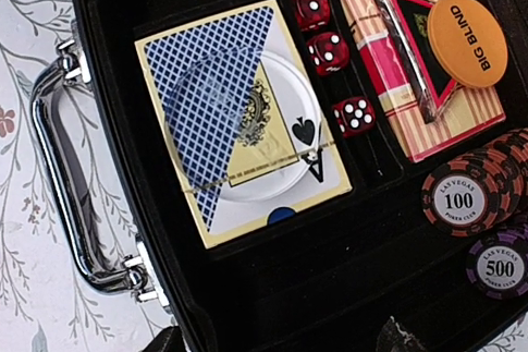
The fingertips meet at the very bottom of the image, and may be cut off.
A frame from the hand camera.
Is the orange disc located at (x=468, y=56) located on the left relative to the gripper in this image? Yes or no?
No.
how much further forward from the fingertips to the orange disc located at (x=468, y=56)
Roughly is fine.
~0.10 m.
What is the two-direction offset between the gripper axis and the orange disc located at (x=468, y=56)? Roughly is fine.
Right: 0.09 m; up: 0.06 m.
